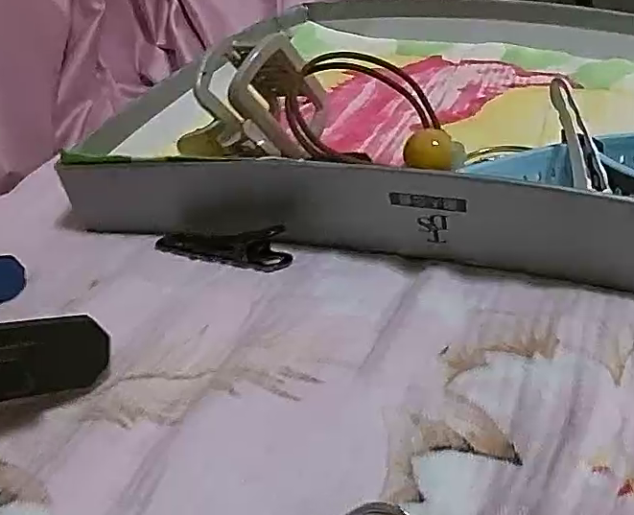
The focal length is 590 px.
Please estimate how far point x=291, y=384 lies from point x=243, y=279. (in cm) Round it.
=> I'd say 5cm.
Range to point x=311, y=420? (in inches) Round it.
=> 5in from the camera.
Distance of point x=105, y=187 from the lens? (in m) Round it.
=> Close to 0.23m.
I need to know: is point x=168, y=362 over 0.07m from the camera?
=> yes
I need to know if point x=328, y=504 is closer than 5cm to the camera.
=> no
